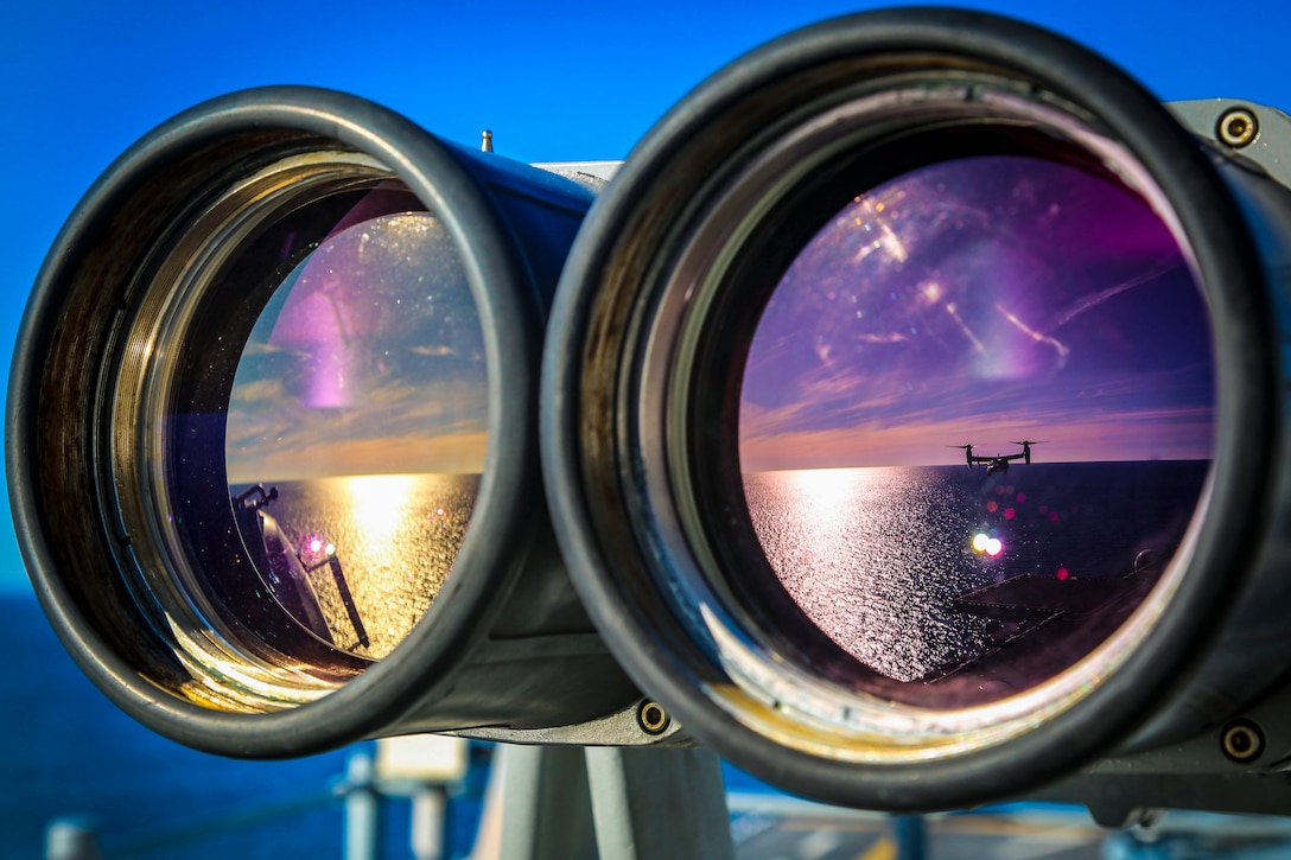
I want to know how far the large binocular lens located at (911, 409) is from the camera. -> 39.1 cm
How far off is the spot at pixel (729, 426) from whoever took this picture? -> 39.6 cm
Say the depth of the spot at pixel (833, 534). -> 39.3 cm
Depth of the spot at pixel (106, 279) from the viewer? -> 41.7 cm
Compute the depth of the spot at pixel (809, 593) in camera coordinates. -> 38.8 cm
